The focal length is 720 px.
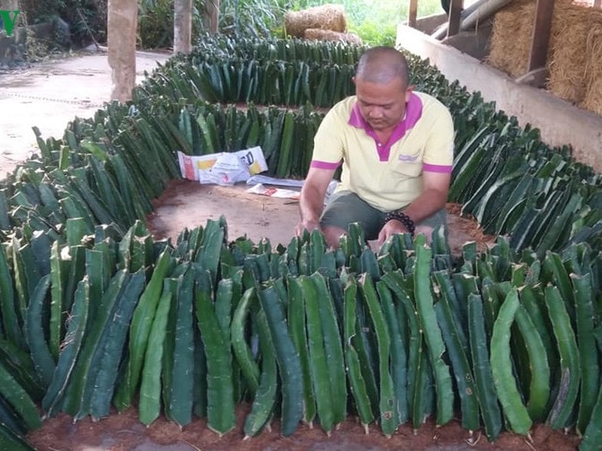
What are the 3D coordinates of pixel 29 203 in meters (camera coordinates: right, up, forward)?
(-1.26, 0.10, 3.37)

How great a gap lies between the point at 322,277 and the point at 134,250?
73 cm

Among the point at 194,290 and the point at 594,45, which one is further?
the point at 594,45

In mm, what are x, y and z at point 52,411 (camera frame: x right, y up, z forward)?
(-813, -611, 2368)

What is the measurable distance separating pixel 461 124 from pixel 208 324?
12.5 ft

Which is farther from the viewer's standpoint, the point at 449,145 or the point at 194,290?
the point at 449,145

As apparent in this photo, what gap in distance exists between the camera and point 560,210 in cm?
400

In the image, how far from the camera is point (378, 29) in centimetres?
1850

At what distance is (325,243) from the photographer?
2.89 m

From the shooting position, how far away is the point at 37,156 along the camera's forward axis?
166 inches

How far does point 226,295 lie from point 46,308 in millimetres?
661

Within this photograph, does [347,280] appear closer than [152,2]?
Yes

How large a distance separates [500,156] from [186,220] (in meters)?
2.22

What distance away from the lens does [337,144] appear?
368cm

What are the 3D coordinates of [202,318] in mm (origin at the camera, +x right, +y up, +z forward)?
(-325, -309, 2376)

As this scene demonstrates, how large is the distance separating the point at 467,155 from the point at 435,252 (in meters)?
2.60

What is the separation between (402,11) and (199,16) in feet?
22.6

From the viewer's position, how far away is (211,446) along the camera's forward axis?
2293 millimetres

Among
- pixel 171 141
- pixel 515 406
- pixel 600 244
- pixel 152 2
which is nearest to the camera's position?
pixel 515 406

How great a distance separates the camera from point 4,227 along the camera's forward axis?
3.11 metres

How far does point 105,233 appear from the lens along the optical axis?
285 cm

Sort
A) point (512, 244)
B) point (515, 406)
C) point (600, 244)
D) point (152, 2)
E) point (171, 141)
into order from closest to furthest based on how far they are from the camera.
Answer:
point (515, 406), point (600, 244), point (512, 244), point (171, 141), point (152, 2)

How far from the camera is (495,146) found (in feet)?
16.8
